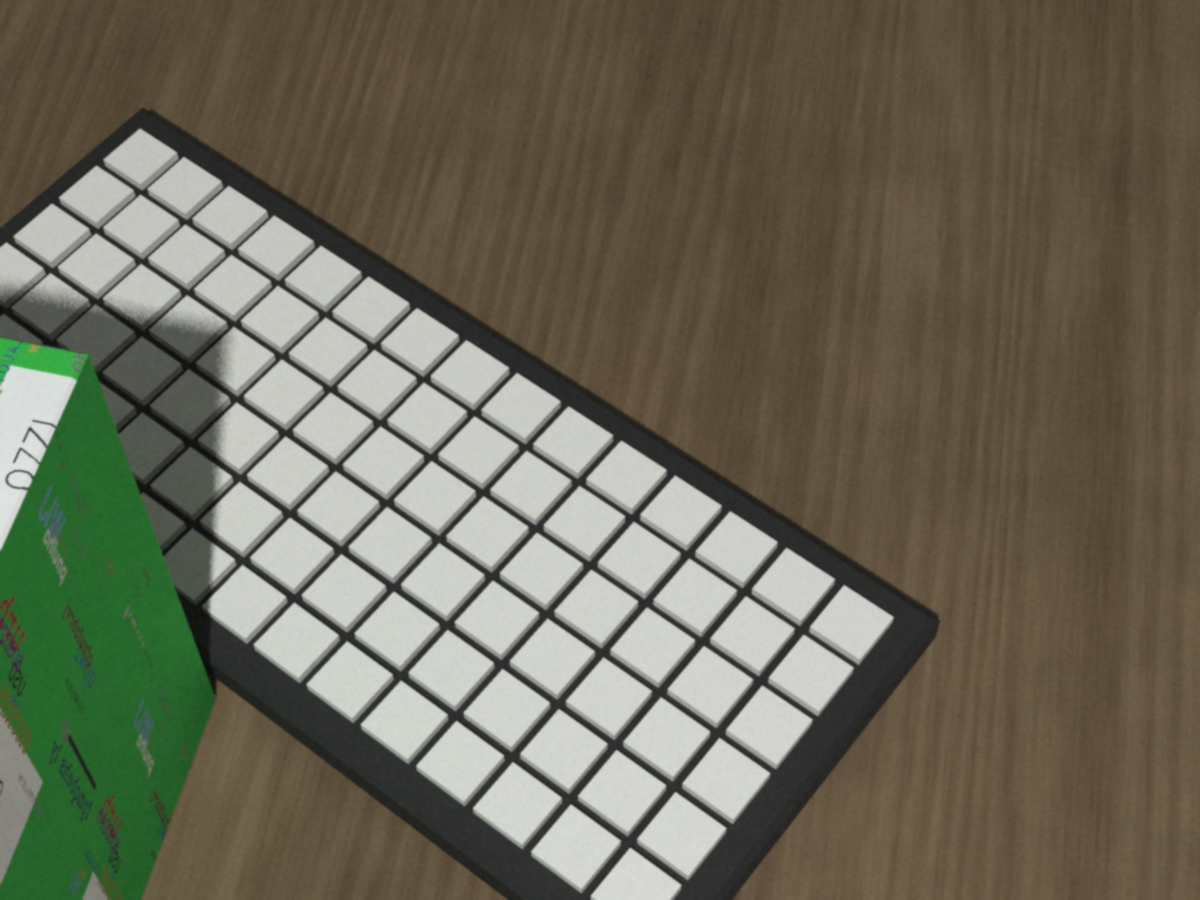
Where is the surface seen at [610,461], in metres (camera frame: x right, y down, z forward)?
(0.003, 0.003, 0.588)

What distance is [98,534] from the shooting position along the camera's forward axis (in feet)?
1.498

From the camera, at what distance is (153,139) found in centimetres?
65.3

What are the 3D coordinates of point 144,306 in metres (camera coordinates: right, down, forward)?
(-0.134, -0.042, 0.618)

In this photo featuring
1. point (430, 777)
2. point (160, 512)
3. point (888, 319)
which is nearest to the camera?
point (430, 777)

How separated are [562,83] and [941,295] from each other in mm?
145

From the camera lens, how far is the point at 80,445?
436mm

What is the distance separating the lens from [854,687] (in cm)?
55.3

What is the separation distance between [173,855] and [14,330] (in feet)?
0.551

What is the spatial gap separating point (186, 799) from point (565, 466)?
0.137 metres

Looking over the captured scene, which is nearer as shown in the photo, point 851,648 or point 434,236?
point 851,648

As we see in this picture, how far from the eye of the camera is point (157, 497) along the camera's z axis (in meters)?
0.586

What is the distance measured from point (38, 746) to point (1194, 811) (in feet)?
0.969

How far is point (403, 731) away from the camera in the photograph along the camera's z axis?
544mm

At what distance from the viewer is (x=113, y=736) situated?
0.492 m

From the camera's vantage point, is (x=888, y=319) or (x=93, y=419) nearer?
(x=93, y=419)

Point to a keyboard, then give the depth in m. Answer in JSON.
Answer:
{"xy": [449, 543], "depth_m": 0.578}

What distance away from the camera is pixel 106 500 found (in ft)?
1.500
